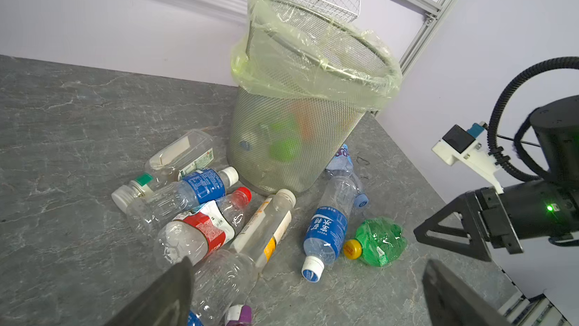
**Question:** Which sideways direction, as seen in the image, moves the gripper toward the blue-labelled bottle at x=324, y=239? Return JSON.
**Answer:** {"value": "right"}

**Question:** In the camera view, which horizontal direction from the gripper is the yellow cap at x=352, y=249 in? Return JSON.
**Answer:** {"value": "right"}

